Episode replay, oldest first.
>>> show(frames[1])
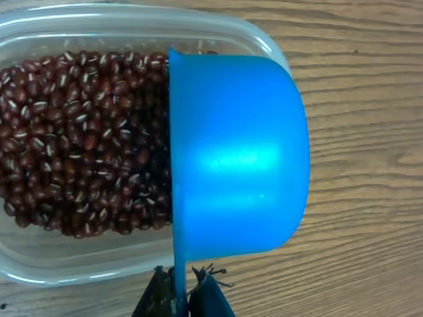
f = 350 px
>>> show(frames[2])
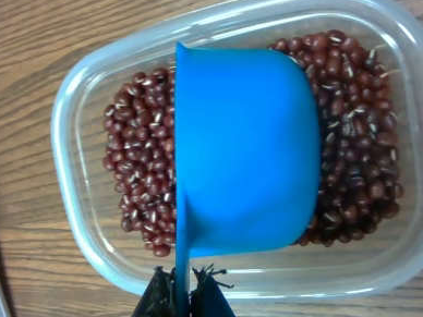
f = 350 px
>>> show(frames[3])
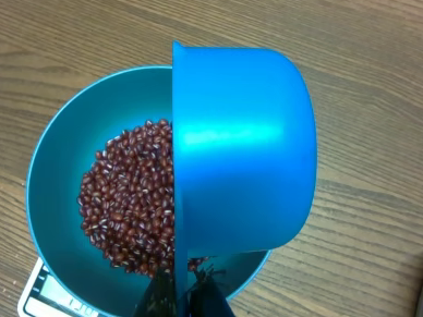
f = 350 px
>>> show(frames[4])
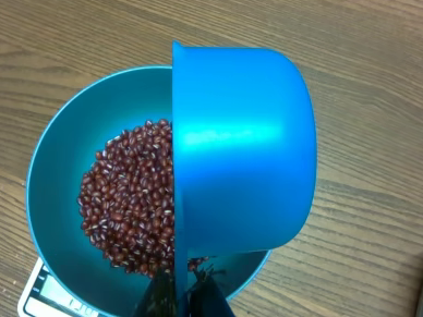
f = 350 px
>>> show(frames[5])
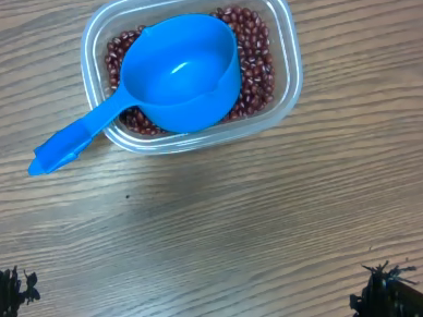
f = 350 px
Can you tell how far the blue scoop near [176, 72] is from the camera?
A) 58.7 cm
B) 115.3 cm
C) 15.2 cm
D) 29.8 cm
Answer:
D
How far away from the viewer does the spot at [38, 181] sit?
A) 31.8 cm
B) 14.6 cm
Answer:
A
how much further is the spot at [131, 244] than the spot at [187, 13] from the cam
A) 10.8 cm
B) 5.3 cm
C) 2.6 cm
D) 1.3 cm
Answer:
B
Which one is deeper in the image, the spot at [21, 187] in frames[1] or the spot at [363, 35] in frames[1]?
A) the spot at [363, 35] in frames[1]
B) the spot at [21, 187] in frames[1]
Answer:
A
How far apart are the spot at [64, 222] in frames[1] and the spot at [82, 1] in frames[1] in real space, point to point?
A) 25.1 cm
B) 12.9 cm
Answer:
B
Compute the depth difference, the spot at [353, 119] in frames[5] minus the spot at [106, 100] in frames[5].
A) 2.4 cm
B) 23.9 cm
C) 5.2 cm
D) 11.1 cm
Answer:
D
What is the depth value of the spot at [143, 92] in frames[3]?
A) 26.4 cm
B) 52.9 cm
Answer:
A
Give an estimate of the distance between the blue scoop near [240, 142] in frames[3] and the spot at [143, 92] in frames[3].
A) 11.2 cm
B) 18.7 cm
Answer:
B
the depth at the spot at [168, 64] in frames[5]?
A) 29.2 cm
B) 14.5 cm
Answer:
A
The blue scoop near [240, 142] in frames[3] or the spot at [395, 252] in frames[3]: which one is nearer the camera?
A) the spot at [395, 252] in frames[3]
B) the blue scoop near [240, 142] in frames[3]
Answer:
B
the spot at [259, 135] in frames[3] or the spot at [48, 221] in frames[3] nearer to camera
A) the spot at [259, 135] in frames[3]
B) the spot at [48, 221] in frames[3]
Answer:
A
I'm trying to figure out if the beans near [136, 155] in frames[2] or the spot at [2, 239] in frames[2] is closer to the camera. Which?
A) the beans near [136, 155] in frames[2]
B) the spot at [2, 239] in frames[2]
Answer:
A
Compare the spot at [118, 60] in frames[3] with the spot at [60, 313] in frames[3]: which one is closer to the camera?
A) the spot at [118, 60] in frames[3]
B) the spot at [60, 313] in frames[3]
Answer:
B
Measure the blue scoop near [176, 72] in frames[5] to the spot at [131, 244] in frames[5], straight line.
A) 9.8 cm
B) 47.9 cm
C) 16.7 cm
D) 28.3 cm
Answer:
C
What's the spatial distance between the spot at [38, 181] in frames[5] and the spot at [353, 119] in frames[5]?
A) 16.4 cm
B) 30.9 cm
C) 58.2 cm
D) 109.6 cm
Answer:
B
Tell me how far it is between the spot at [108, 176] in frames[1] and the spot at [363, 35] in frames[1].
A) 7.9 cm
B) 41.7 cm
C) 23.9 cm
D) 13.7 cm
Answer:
C
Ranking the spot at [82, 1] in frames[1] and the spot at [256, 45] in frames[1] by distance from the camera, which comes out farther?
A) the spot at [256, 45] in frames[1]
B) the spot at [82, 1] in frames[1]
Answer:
B
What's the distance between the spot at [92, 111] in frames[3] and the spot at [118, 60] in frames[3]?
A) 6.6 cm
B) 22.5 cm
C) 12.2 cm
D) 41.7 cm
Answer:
C
